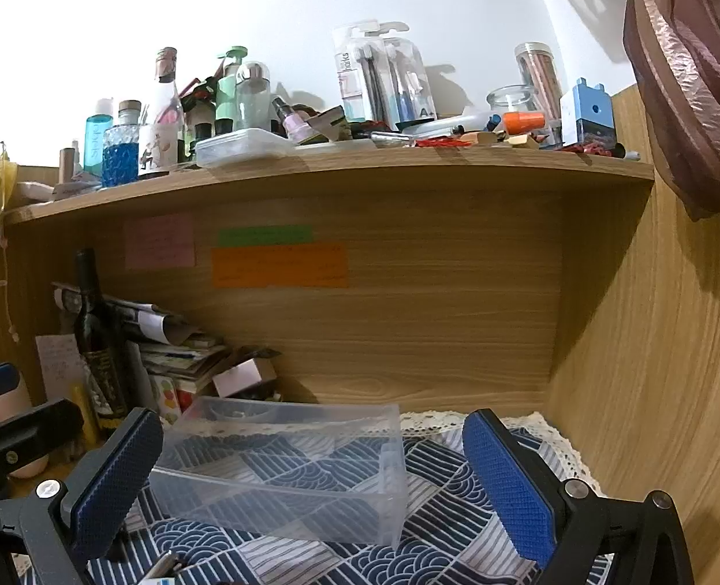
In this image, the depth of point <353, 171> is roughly 11 inches.
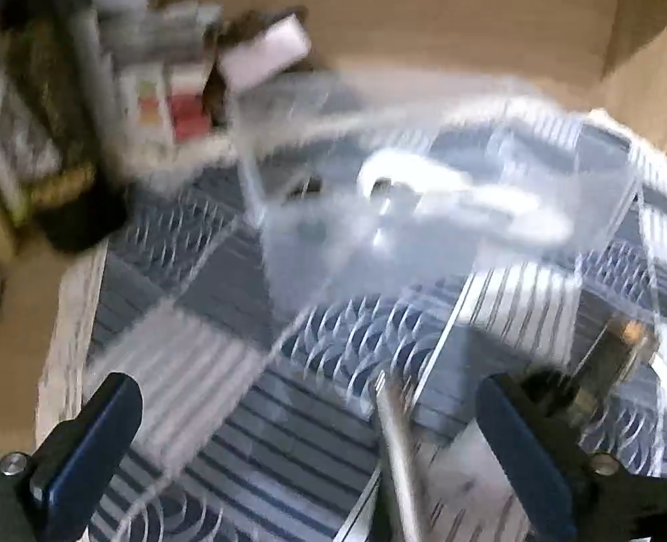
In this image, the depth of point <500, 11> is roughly 14 inches.
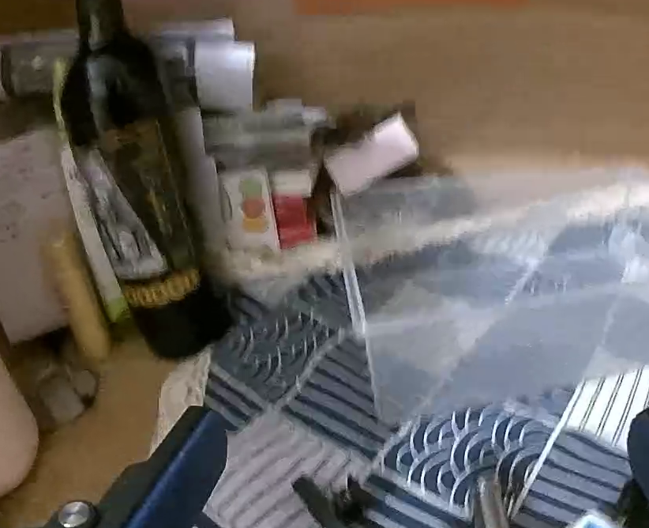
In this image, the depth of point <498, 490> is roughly 8 inches.
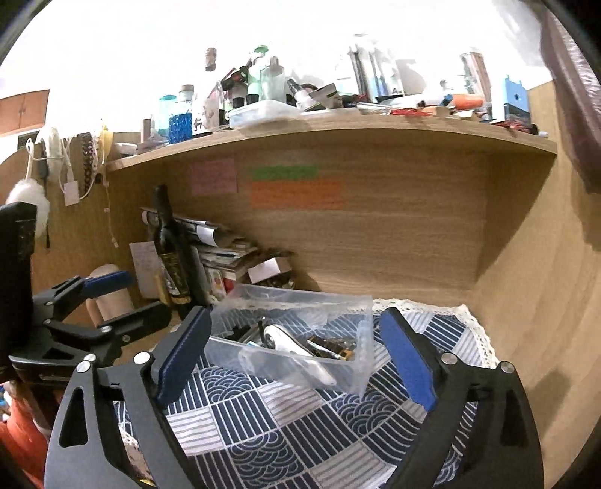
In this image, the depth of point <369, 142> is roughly 13 inches.
